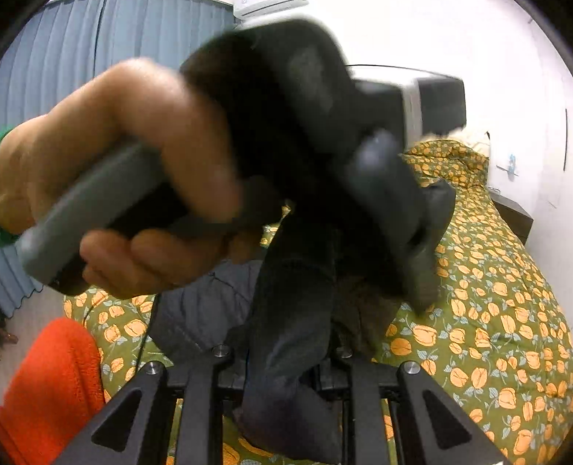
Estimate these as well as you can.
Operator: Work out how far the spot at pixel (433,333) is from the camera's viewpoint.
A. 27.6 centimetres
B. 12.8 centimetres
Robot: A
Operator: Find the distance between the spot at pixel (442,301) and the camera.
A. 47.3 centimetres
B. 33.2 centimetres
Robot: B
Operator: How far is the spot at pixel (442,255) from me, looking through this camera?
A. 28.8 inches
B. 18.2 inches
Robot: B
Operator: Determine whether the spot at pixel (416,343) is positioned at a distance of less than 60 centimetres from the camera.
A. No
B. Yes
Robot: B
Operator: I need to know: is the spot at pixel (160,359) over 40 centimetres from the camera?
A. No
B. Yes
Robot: A
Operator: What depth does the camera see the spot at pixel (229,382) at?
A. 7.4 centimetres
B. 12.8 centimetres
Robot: A
